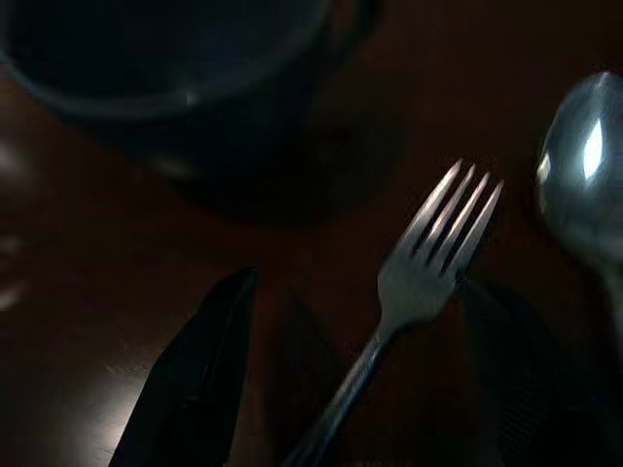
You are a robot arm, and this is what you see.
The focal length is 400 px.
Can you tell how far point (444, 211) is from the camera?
0.141 metres
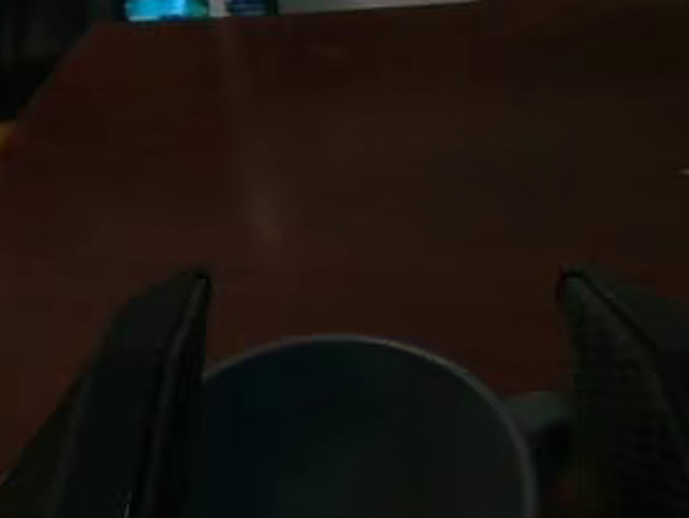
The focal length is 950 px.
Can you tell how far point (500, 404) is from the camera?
0.247 metres
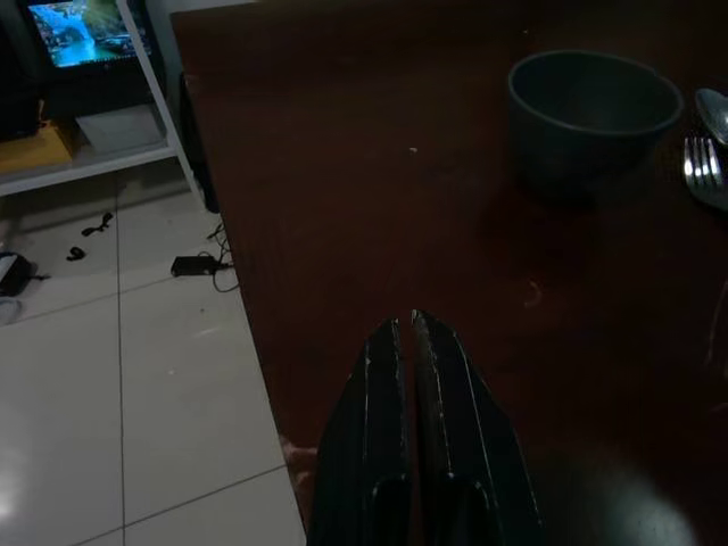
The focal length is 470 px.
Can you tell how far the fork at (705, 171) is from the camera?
0.337 metres
